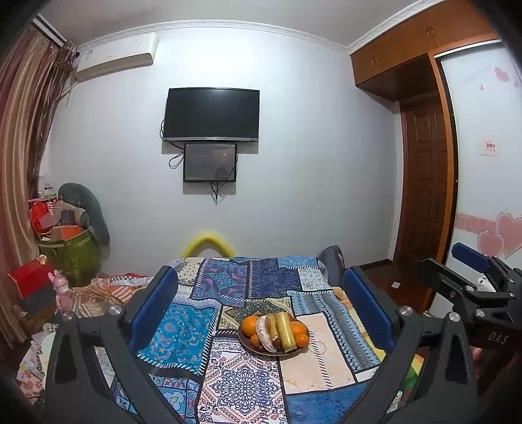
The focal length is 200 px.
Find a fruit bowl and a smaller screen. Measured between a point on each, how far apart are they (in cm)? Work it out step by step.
Fruit bowl: pixel (273, 350), depth: about 40.0 cm
Smaller screen: pixel (209, 162), depth: about 140.6 cm
Difference across the image: about 79.7 cm
Depth difference = 140.6 - 40.0 = 100.6 cm
Distance = sqrt(difference across the image^2 + depth difference^2) = sqrt(79.7^2 + 100.6^2) = 128.3 cm
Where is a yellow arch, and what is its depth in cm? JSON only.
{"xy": [209, 244], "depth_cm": 155.1}
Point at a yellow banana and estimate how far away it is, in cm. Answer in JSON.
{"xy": [283, 330], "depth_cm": 42.9}
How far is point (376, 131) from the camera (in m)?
1.821
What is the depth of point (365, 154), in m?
1.816
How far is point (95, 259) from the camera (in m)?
1.197
